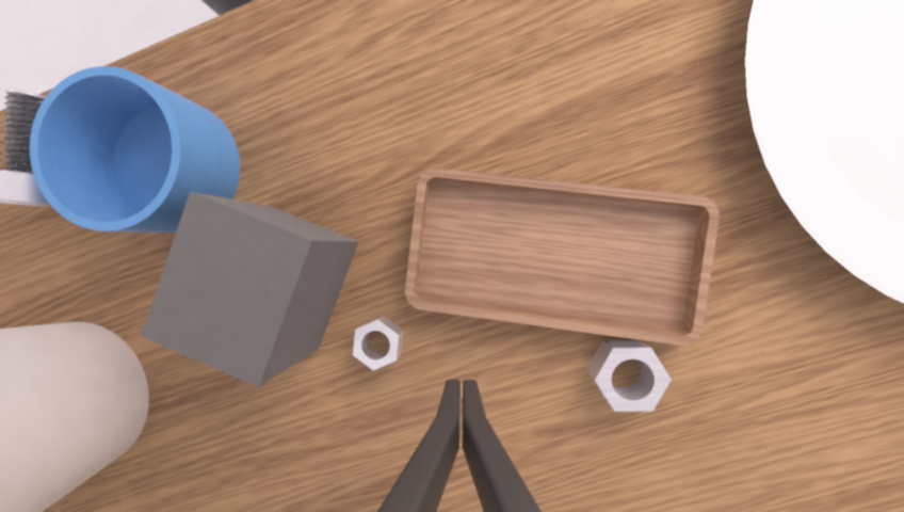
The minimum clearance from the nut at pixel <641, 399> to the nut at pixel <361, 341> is 0.082 meters.
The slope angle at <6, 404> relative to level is 85 degrees.
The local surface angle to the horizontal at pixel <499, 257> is 0 degrees.
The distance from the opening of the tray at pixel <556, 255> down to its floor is 0.008 meters.
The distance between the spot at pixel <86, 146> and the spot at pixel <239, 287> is 0.109 meters.
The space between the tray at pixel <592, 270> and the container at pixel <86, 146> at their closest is 0.086 meters.
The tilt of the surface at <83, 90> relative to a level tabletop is 90 degrees.
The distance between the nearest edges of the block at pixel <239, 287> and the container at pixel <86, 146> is 0.017 meters.
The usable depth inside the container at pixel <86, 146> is 0.030 meters.
